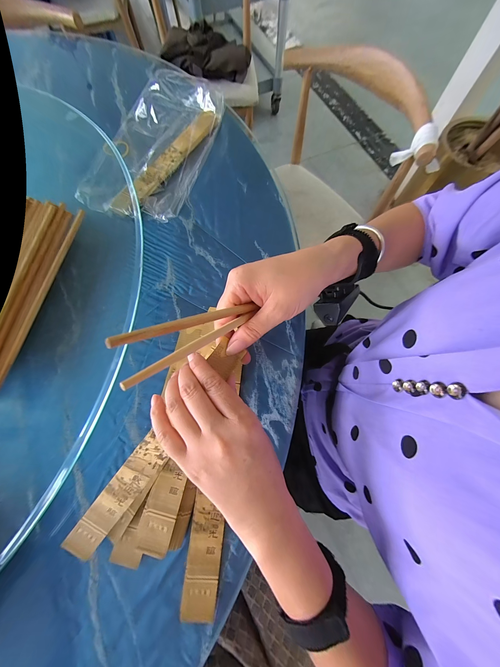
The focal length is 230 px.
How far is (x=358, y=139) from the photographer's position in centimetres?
142.6

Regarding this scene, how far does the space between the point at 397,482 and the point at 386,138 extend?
6.502 feet

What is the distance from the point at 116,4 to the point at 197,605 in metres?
2.39

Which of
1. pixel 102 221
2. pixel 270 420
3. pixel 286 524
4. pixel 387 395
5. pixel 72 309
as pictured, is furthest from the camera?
pixel 102 221

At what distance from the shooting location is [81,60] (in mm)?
517

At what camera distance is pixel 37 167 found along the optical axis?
37.8 centimetres

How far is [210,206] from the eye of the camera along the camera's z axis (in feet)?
1.25

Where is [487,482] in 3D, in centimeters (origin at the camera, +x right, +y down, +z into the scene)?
(14.3, 9.0, 14.1)

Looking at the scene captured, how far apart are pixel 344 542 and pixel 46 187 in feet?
4.25

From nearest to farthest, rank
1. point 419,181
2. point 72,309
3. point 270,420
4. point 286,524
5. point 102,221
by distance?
point 286,524 → point 270,420 → point 72,309 → point 102,221 → point 419,181

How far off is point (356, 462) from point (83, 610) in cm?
31.1

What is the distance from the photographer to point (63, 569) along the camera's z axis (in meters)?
0.24

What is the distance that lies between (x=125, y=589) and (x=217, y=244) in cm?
41.8

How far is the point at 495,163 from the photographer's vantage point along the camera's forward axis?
2.971 ft

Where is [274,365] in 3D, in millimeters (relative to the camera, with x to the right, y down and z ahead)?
(31, 41, 301)

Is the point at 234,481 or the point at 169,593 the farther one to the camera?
the point at 169,593

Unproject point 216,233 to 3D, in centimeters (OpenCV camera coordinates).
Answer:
(-5.3, -15.6, 36.5)

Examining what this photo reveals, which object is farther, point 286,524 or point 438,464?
point 286,524

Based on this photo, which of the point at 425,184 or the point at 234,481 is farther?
the point at 425,184

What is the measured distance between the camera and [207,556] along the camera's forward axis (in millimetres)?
234

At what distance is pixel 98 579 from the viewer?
0.24 metres

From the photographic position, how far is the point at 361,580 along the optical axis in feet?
2.53

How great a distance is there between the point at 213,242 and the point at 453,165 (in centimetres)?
110.7
